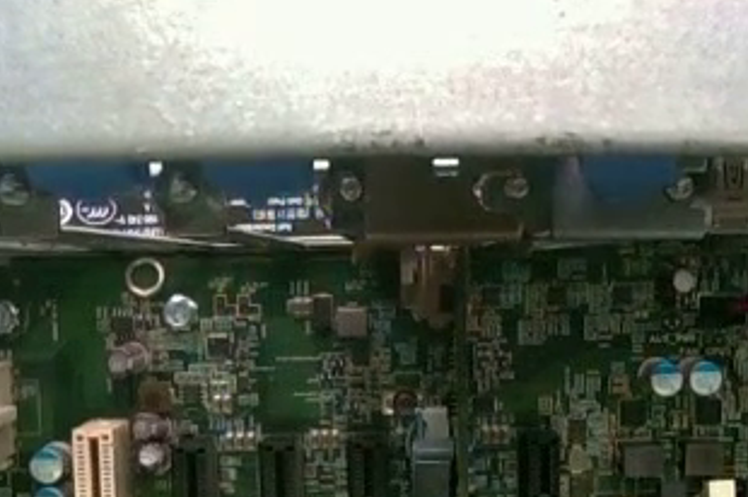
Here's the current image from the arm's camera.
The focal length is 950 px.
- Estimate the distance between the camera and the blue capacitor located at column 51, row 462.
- The camera sees the blue capacitor located at column 51, row 462 at a depth of 8.6 inches.
